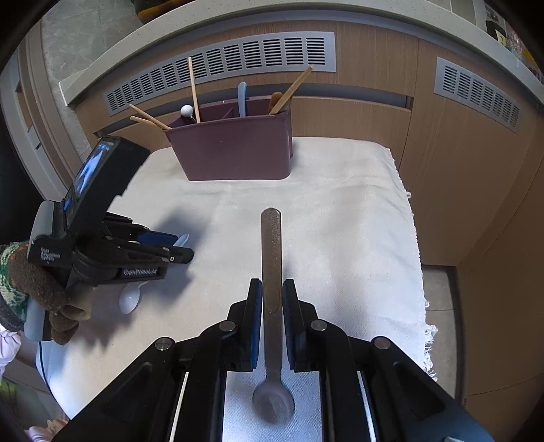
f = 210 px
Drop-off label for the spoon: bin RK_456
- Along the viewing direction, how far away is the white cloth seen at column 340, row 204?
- The depth is 10.0in.
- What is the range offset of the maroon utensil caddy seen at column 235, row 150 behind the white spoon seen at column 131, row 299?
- Roughly 2.9in.
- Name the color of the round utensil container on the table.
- It's rectangular, and maroon.
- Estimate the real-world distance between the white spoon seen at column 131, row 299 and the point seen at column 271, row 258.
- Close to 8.0in.
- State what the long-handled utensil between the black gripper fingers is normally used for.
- Scooping or stirring food
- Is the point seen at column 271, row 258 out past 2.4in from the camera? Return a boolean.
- True
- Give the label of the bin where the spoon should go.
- The spoon should go in bin RK_456.
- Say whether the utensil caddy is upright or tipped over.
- The utensil caddy is standing upright.
